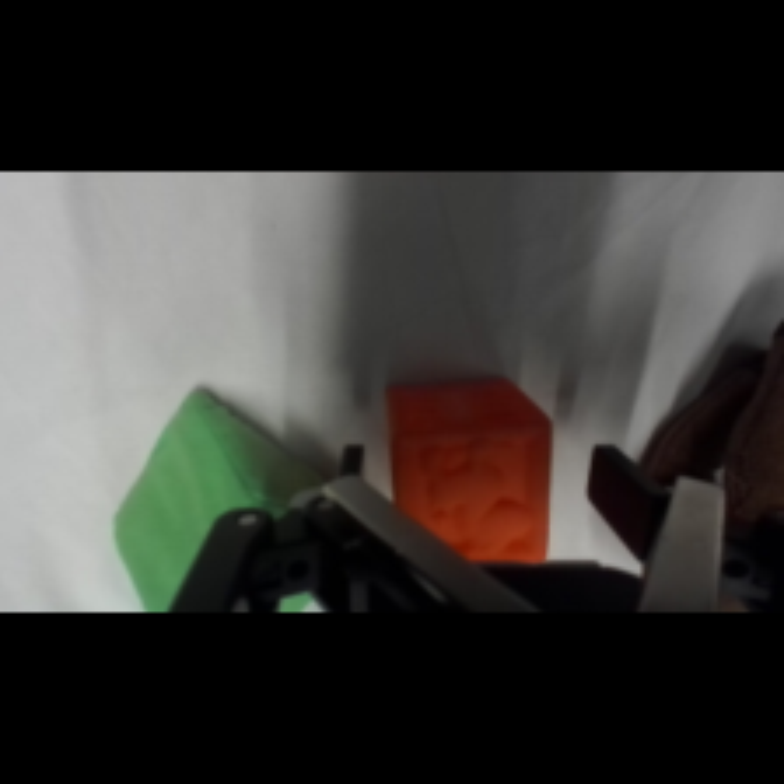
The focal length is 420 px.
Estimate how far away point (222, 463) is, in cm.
16.2
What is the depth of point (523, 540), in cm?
15.5
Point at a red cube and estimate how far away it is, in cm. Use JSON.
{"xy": [470, 470], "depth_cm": 14.7}
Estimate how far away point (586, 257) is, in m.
0.177
